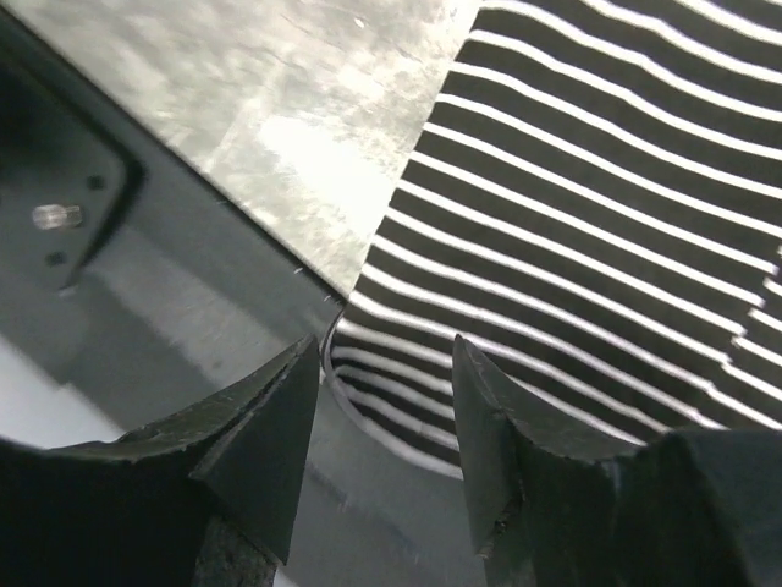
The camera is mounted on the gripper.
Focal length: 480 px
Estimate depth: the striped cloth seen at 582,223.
Approximately 0.161 meters
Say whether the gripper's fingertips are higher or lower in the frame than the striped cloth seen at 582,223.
Lower
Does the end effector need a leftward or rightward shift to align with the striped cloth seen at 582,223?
Right
